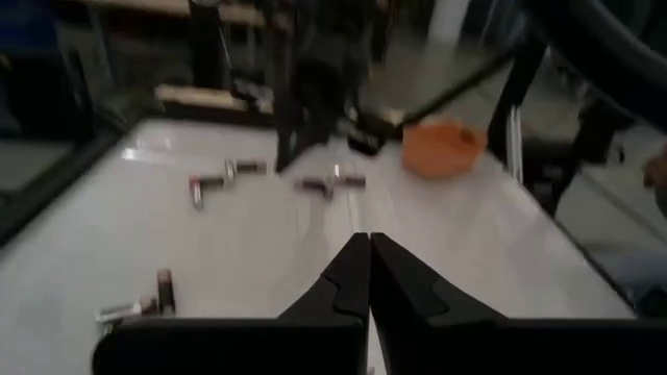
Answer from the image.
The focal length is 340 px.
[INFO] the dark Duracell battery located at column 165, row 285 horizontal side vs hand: Left.
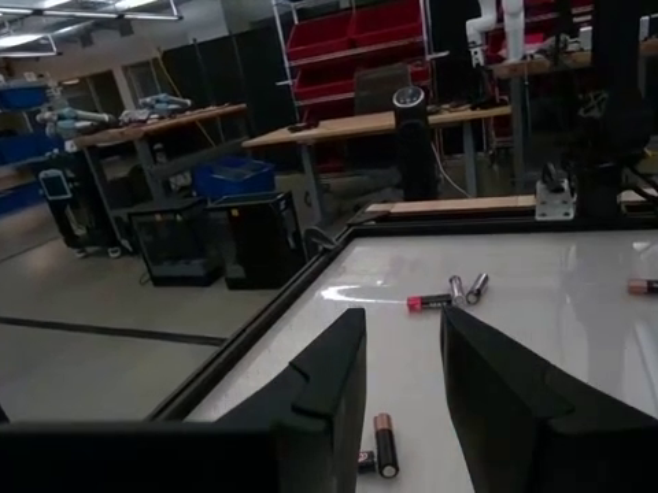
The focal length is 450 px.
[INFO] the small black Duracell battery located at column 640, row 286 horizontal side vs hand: Right.
